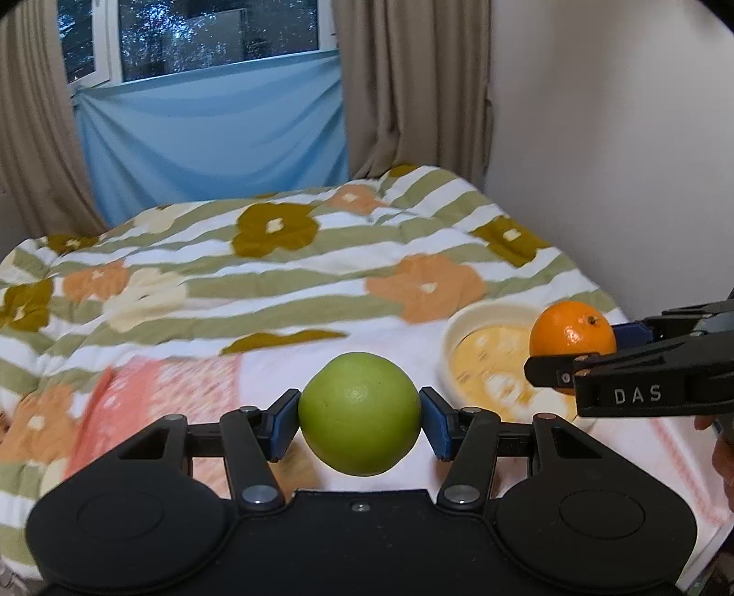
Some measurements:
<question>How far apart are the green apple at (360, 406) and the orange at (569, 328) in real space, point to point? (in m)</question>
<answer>0.133 meters.</answer>
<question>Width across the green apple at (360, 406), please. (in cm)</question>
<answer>4.8 centimeters.</answer>
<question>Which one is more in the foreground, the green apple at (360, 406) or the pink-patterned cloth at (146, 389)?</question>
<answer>The green apple.</answer>
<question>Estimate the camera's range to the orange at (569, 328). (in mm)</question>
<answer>172 millimeters.</answer>
